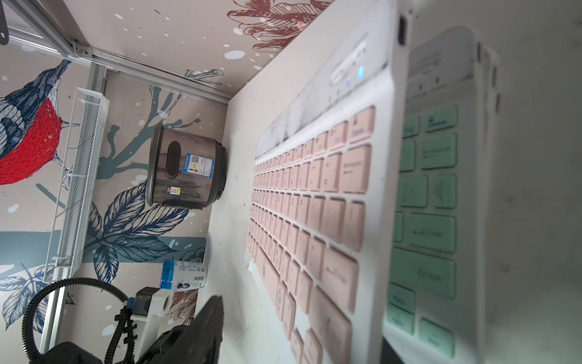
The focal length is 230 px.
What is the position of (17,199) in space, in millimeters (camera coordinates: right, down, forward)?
(-711, 43, 550)

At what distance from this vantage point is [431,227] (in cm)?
10.6

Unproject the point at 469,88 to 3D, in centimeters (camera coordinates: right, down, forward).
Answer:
(7.5, -3.7, 9.9)

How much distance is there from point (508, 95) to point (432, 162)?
0.05 m

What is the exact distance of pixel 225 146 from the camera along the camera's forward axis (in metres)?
0.65

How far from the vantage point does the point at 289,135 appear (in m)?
0.15

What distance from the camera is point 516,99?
0.11m

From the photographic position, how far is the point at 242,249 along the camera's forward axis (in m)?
0.41

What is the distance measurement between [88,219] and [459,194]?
806mm

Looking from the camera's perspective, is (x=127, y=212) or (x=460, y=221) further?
(x=127, y=212)

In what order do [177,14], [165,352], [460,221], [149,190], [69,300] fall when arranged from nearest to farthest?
[460,221] → [165,352] → [177,14] → [149,190] → [69,300]

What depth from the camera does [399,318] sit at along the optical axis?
0.12 metres

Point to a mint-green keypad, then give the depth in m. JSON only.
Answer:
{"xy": [422, 195], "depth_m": 0.111}

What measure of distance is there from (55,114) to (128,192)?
0.26 meters

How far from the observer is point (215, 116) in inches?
29.59

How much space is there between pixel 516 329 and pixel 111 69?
838mm

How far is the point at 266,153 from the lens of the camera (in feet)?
0.77

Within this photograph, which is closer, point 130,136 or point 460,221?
point 460,221
